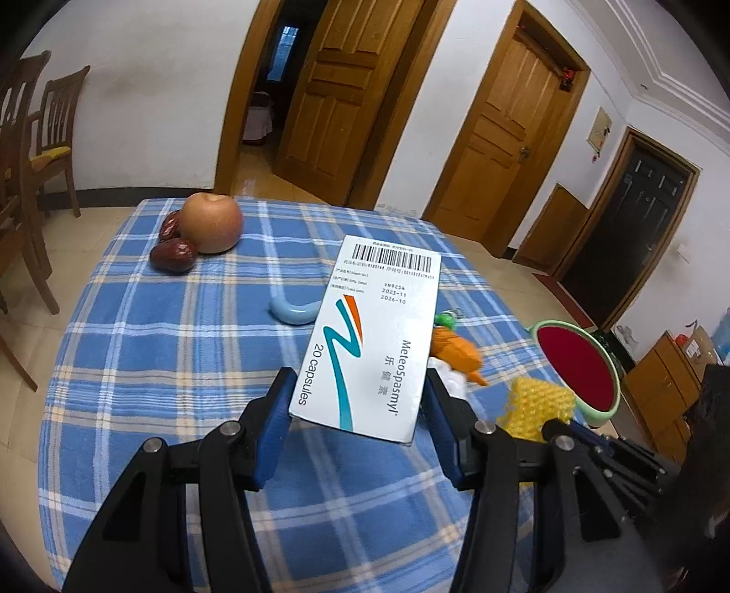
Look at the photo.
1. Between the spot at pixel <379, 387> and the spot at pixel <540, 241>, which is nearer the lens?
the spot at pixel <379, 387>
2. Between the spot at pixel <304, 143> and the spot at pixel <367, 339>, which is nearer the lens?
the spot at pixel <367, 339>
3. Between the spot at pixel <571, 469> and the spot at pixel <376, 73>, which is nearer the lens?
the spot at pixel <571, 469>
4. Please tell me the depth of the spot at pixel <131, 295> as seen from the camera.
around 0.198 m
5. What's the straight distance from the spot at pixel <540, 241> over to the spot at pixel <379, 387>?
around 2.865 m
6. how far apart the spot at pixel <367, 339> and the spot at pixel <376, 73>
around 1.894 m
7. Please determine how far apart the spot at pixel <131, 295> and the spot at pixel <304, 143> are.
around 2.048 m
